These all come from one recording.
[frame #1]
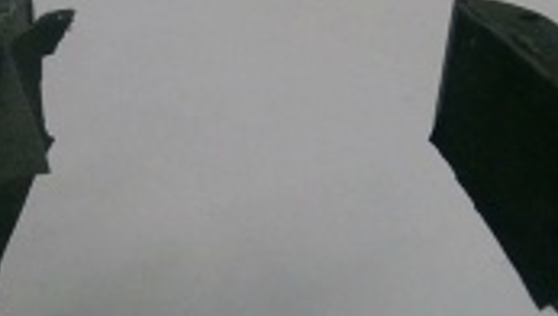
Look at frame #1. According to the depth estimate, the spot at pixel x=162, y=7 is 21 cm from the camera.
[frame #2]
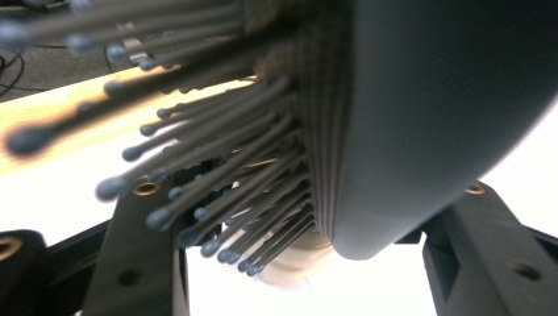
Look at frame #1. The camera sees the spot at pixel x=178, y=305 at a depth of 15 cm.
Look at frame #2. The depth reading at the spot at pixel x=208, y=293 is 18 cm.
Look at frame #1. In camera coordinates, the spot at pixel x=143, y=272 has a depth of 15 cm.
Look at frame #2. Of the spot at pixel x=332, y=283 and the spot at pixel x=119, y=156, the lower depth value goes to the spot at pixel x=332, y=283.
